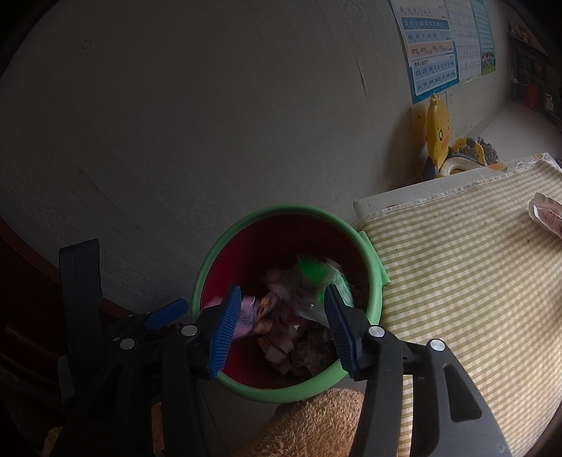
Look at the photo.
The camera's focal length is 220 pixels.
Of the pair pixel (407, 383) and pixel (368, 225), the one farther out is pixel (368, 225).
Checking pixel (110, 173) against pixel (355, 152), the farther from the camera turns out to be pixel (355, 152).
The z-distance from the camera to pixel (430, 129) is 46.5 centimetres.
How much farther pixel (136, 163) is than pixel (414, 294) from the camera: 11.1 centimetres.
